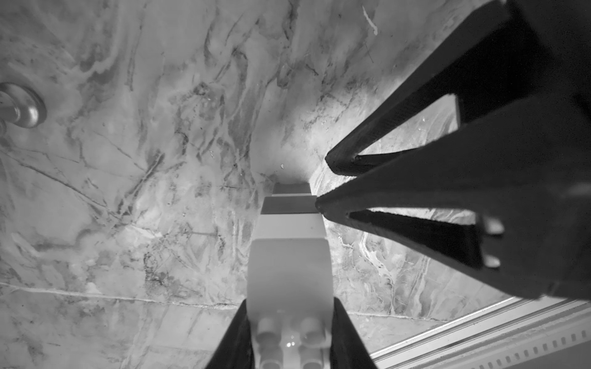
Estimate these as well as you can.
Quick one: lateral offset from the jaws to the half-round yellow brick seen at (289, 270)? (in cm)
0.1 centimeters left.
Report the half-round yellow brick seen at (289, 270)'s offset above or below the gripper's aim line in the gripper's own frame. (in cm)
2.7 centimeters up.
